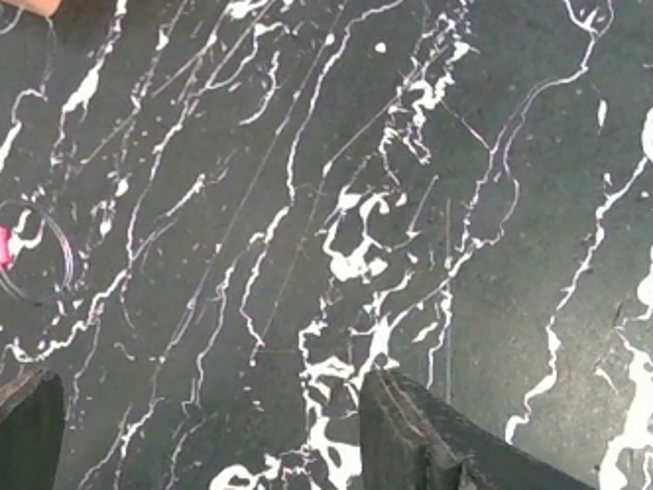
does the spot at 463,101 exceed 60 cm in distance from the camera
Yes or no? Answer: No.
Estimate the distance that separates the spot at 412,237 and the spot at 238,42. Answer: ~14.1 cm.
From the spot at 463,101, how far is the spot at 433,392? Answer: ~12.5 cm.
is the spot at 412,237 closer than 80 cm to the camera
Yes or no? Answer: Yes.
Of the spot at 433,392 and the spot at 238,42, which has the smaller depth? Answer: The spot at 433,392.
How far into the scene is the spot at 374,87, counting from the camera? Answer: ~36.1 cm.
the depth at the spot at 117,158? Answer: ~40.3 cm.
